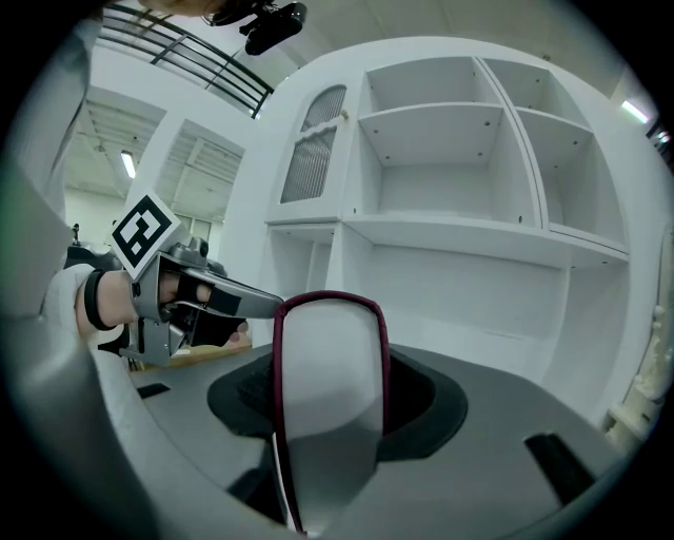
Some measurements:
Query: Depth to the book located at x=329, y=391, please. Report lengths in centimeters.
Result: approximately 8.0 centimeters
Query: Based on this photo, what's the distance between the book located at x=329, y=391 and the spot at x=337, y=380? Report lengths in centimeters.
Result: approximately 0.9 centimeters
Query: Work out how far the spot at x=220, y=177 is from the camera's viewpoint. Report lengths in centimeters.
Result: approximately 238.2 centimeters
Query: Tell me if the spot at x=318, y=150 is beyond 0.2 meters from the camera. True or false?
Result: true
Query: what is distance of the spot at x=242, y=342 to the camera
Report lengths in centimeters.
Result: approximately 74.2 centimeters
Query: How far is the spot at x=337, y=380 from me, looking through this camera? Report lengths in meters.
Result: approximately 0.083 meters
